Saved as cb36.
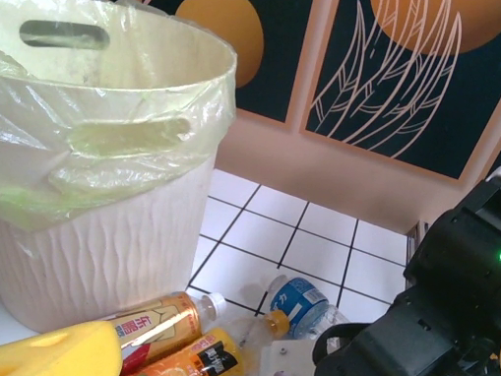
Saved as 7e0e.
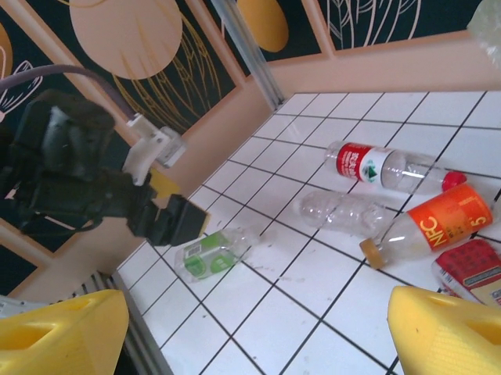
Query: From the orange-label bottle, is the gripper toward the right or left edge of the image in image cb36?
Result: right
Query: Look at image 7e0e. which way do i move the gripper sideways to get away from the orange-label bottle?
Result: left
